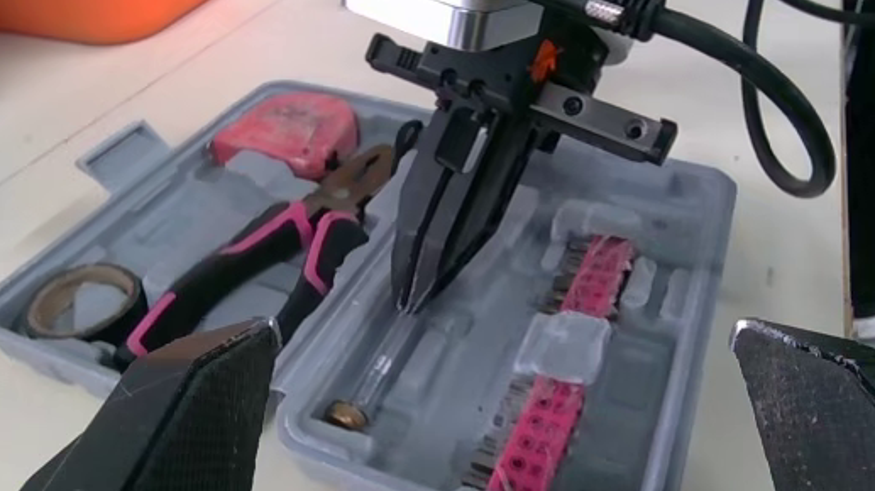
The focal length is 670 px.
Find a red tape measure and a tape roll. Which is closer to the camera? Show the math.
Red tape measure: pixel (285, 131), depth ≈ 32.4 cm
Tape roll: pixel (82, 302), depth ≈ 25.7 cm
Depths: 25.7 < 32.4
Closer to the camera: tape roll
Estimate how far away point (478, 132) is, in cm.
21.7
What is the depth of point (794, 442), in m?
0.086
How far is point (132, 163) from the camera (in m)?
0.302
